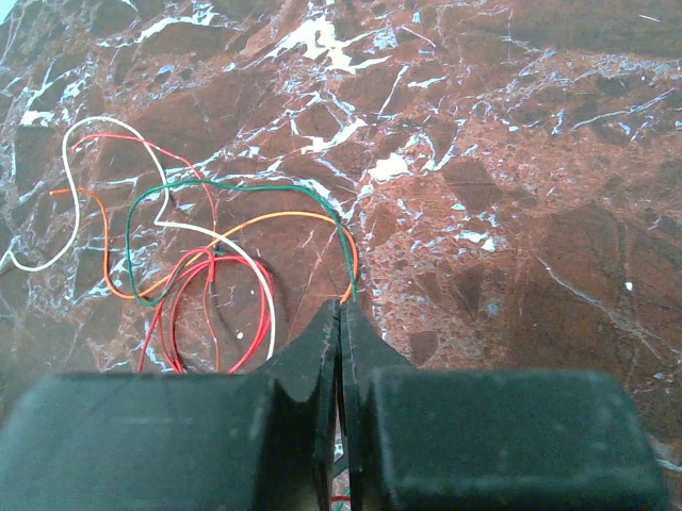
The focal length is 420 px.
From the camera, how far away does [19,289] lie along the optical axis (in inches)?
12.47

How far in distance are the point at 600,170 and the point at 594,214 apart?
0.071 feet

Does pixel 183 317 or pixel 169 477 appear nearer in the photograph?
pixel 169 477

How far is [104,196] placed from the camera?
31.4 cm

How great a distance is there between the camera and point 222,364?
225 millimetres

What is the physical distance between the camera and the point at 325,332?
108 mm

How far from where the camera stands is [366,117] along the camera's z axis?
24.5 centimetres

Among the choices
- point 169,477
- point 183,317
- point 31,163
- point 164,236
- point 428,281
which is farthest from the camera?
point 31,163

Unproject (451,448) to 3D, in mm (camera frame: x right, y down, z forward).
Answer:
(9, 15, 33)

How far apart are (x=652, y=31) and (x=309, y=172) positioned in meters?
0.184

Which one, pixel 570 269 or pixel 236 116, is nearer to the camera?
pixel 570 269

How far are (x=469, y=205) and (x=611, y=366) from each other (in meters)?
0.090

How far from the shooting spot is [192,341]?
23.8cm

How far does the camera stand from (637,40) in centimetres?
19.8

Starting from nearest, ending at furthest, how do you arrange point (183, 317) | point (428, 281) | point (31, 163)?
point (428, 281), point (183, 317), point (31, 163)

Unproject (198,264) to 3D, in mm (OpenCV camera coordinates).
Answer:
(-87, 4, 250)

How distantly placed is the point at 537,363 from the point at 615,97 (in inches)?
5.12

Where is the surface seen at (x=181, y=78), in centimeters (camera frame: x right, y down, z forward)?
(-12.8, -14.3, 32.8)

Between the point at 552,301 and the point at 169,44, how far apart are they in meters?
0.356

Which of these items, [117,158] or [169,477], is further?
[117,158]

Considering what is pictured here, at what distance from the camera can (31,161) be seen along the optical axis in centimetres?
37.3

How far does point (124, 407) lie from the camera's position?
0.035 m

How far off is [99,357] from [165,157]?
0.474 ft
